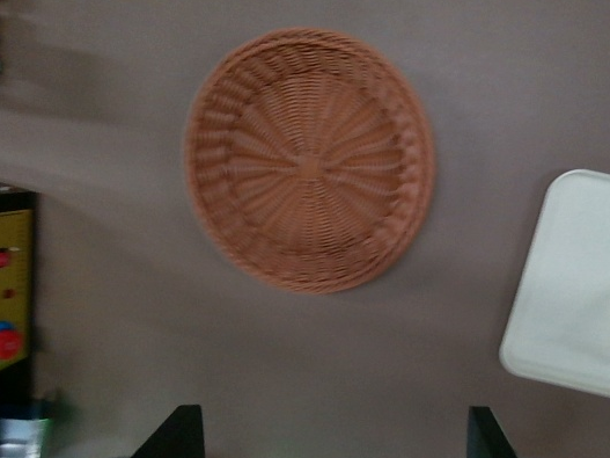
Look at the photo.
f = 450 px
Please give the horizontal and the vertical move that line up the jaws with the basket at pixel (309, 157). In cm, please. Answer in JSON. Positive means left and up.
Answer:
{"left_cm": 6.2, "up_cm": 12.1}
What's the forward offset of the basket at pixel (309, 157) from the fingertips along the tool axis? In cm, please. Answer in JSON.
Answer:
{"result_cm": 40.8}
